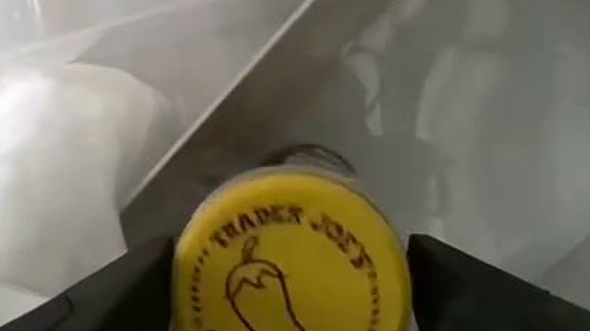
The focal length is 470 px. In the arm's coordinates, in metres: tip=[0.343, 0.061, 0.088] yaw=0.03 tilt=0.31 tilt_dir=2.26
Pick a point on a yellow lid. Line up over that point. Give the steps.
Yellow lid: at (290, 285)
Where the gripper would land: (296, 258)
Gap right in the picture ≈ 0.002 m
Gap up in the picture ≈ 0.001 m
Picture right, in the arm's axes = (cos(yaw), sin(yaw)) = (cos(0.03), sin(0.03)) = (1.000, 0.030)
Picture up, in the arm's axes = (-sin(yaw), cos(yaw)) = (-0.030, 1.000)
Move = gap right × picture right + gap up × picture up = 0.002 × (1.000, 0.030) + 0.001 × (-0.030, 1.000) = (0.002, 0.001) m
New position = tip + move = (0.343, 0.061) + (0.002, 0.001) = (0.345, 0.062) m
Length of the move = √(0.002² + 0.001²) = 0.002 m
Lined up before the move (within 0.02 m)? 0.002 < 0.02, so yes
